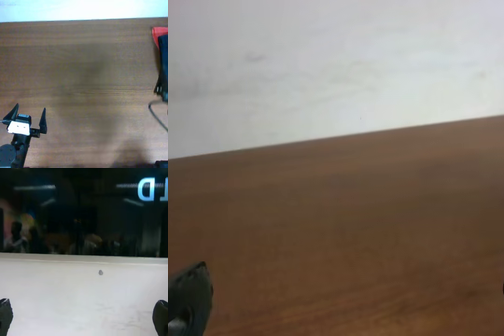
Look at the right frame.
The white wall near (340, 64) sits 0.59m from the camera.
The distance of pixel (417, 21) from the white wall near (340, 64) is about 0.17m.
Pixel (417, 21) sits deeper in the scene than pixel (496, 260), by 0.25m.
